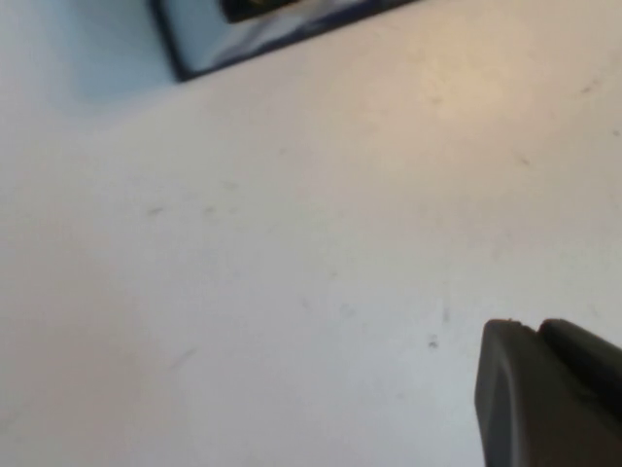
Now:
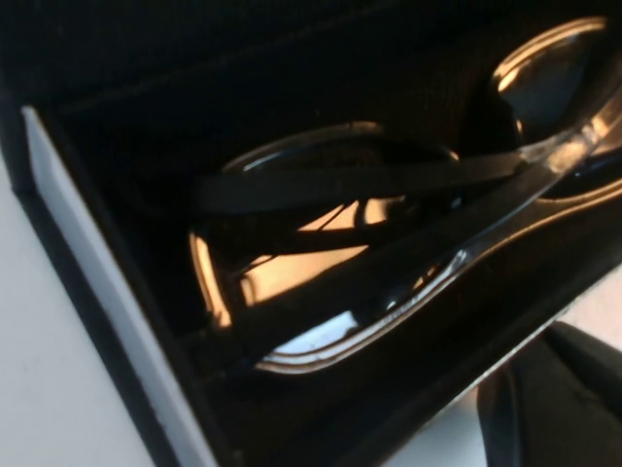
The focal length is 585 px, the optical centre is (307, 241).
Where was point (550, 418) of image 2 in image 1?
on the gripper
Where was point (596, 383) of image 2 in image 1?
on the gripper
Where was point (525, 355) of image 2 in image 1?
on the gripper
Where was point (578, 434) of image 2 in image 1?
on the gripper
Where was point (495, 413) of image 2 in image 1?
on the gripper
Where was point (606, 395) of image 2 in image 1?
on the gripper
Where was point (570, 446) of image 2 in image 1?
on the gripper
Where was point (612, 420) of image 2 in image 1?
on the gripper
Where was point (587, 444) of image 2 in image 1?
on the gripper
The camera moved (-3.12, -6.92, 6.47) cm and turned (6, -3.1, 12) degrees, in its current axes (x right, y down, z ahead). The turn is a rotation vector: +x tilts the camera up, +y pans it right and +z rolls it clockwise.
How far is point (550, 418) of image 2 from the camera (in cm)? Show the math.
Match in image 1: it moves with the camera, so can't triangulate
Estimated depth ≈ 7.8 cm
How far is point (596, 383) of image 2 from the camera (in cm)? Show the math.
Match in image 1: it moves with the camera, so can't triangulate
Estimated depth ≈ 8.7 cm
